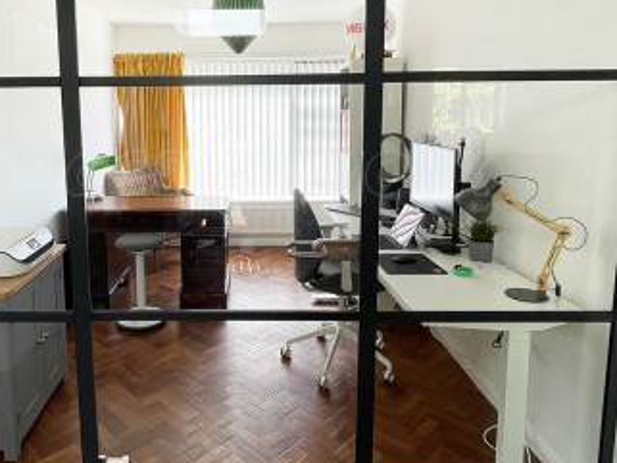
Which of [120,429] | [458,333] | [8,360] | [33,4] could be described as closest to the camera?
[33,4]

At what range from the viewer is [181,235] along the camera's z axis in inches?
86.4

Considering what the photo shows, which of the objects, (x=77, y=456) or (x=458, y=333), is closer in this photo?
(x=77, y=456)

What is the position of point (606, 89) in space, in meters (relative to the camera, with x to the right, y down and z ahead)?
(1.09, -0.55, 1.87)

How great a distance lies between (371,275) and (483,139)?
1.04 m

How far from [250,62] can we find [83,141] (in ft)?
2.33

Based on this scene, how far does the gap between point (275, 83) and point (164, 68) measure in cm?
45

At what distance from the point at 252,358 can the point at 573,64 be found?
2.29 meters

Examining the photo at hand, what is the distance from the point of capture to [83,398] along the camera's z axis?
1.77 m

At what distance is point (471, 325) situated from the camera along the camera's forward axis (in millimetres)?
1952

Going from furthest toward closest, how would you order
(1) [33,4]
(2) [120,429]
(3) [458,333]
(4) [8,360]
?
(3) [458,333]
(2) [120,429]
(4) [8,360]
(1) [33,4]

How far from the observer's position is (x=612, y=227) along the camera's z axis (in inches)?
76.1

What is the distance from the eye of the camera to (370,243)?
1.78 meters

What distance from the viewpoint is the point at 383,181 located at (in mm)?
1797

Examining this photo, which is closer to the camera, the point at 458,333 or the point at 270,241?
the point at 270,241

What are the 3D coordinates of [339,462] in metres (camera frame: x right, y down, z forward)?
(0.11, 1.04, 2.34)

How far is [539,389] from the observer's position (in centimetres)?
243

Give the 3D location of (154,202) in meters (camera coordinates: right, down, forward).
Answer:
(-0.74, -0.14, 2.10)

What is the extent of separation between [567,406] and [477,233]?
0.79 m

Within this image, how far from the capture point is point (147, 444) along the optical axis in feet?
7.58

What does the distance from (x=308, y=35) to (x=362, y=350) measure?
1260mm

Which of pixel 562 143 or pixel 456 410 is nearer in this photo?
pixel 562 143

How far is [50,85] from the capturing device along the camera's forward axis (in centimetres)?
145
